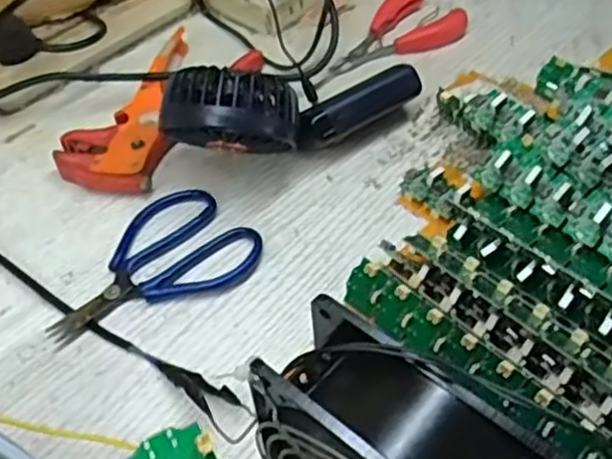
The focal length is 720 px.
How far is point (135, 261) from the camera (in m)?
0.43
